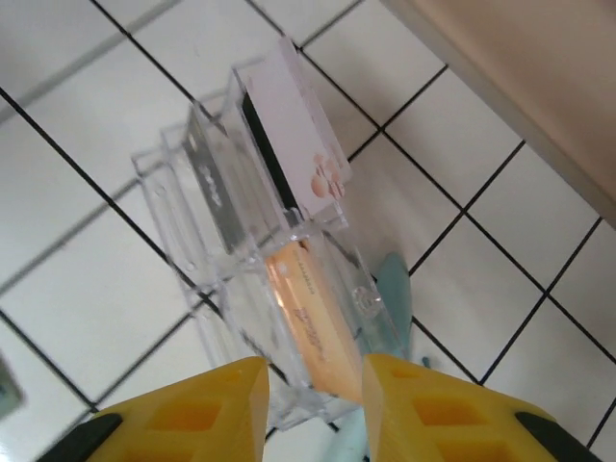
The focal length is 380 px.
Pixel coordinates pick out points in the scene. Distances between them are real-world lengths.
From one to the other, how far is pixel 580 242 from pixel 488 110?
5.70 inches

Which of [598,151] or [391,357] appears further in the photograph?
[598,151]

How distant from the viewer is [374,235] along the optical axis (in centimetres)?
30.6

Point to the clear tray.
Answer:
(193, 279)

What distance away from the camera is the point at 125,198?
0.915 ft

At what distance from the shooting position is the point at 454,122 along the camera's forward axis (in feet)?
1.113

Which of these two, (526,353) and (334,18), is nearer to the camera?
(526,353)

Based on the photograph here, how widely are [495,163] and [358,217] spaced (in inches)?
5.51

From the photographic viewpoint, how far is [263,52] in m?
0.320

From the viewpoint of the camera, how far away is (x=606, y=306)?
33.0cm

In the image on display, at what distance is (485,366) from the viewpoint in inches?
11.82

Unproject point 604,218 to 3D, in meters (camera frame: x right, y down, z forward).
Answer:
(0.274, -0.016, 0.347)

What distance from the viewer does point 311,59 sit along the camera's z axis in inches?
12.87

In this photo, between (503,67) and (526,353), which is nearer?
(526,353)

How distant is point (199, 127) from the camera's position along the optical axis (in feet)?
0.719

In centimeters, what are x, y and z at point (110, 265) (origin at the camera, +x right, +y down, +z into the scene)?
(-14.0, 2.1, 26.8)

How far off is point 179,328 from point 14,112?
0.201 metres

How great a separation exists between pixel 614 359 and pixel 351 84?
325 millimetres
